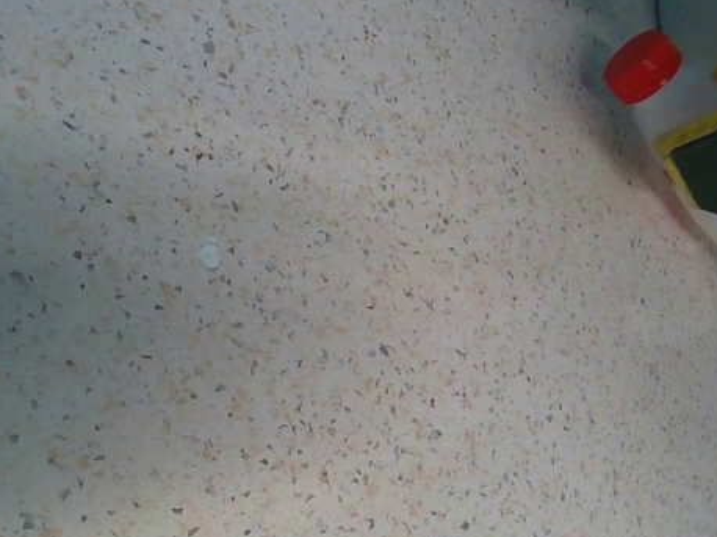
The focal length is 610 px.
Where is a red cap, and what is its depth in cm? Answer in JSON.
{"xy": [648, 61], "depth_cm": 30.1}
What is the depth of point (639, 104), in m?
0.32
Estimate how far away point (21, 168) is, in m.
0.16
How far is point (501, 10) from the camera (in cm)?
29.2
